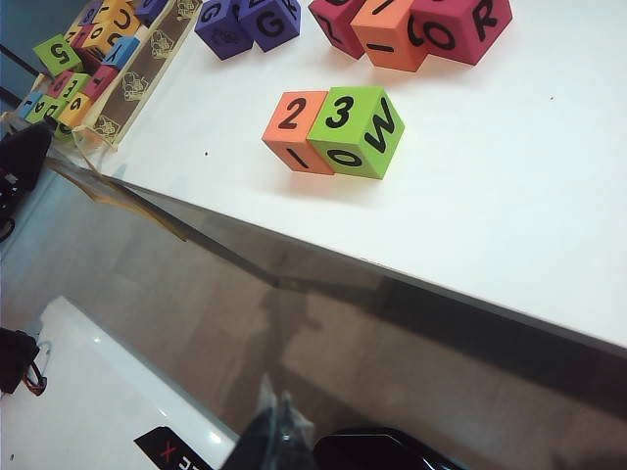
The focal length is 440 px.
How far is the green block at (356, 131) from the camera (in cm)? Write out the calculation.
Actual size ≈ 7.6 cm
Endpoints: (338, 172), (376, 86)
Size in the image = √((376 − 338)² + (172 − 86)²) = 94 px
Distance = focal length × actual size / size in the image = 440 × 7.6 / 94 = 35.6 cm
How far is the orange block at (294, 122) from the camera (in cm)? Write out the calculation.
Actual size ≈ 6.7 cm
Endpoints: (292, 92), (299, 171)
Size in the image = √((299 − 292)² + (171 − 92)²) = 79 px
Distance = focal length × actual size / size in the image = 440 × 6.7 / 79 = 37.3 cm
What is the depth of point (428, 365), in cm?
103.6
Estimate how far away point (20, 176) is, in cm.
44.8
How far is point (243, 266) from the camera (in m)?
1.379
